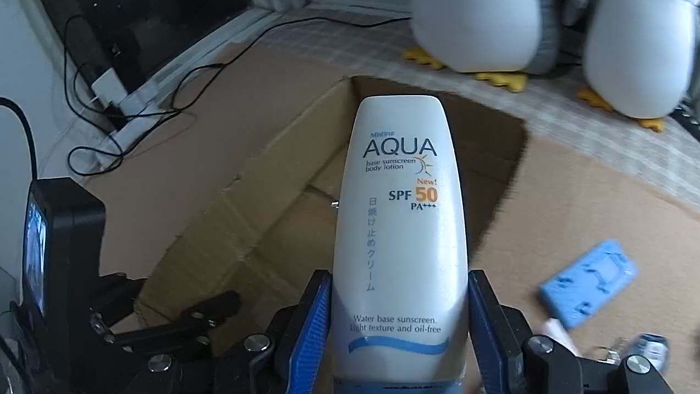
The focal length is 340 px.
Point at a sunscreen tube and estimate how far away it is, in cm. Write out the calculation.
Position in the image: (400, 274)
Endpoints: (333, 279), (467, 280)
Size in the image = sqrt((467 - 333)^2 + (280 - 279)^2) = 134 px
Real size: about 4.4 cm
Depth = focal length * real size / size in the image = 340 * 4.4 / 134 = 11.2 cm
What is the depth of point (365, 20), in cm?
49.0
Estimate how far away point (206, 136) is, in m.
0.361
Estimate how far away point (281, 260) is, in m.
0.244
